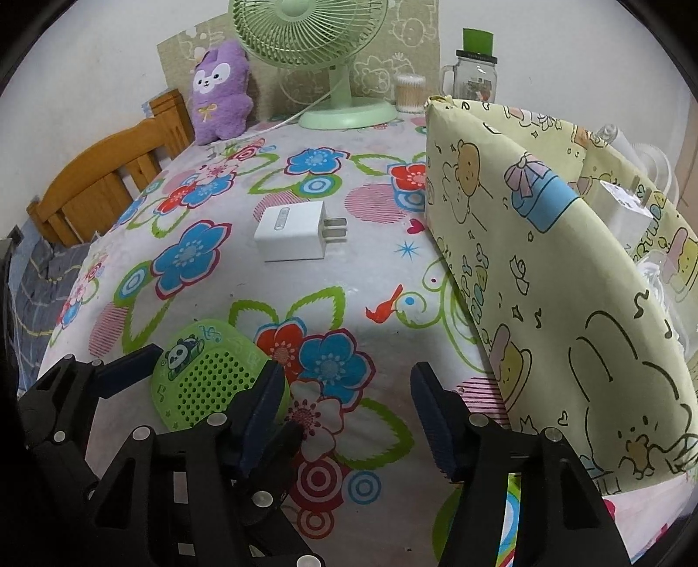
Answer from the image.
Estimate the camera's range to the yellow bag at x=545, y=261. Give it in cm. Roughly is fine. 7 cm
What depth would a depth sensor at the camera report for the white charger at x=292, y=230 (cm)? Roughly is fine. 17 cm
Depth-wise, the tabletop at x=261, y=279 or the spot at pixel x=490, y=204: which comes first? the spot at pixel x=490, y=204
